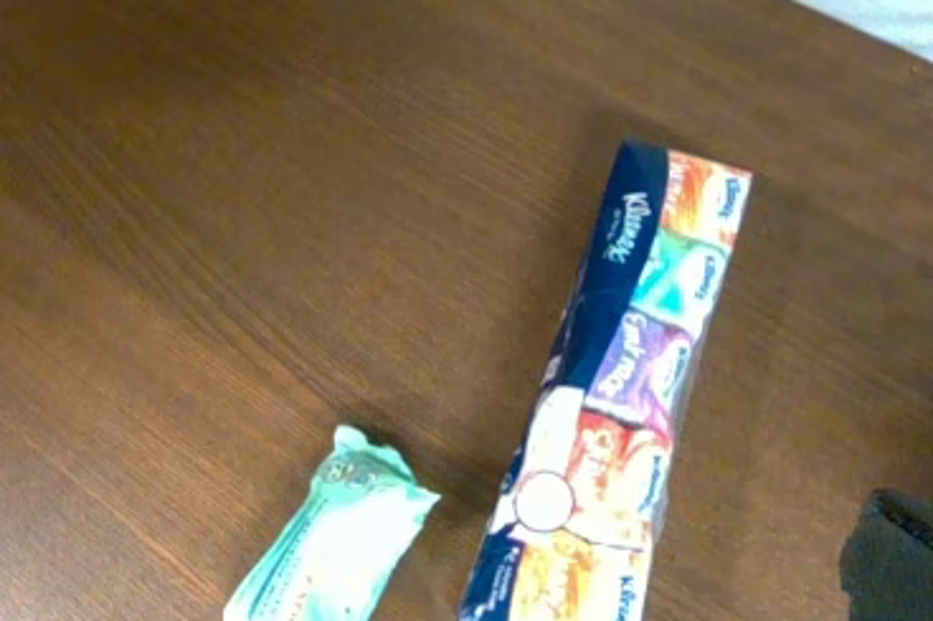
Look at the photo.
To have a horizontal scan of the image reach the long colourful tissue pack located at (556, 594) before the pale green wipes packet located at (302, 601), should it begin at the right or left edge?
Right.
To tow the pale green wipes packet located at (302, 601) farther from the long colourful tissue pack, which way should the robot drag it, right or left?
Left.
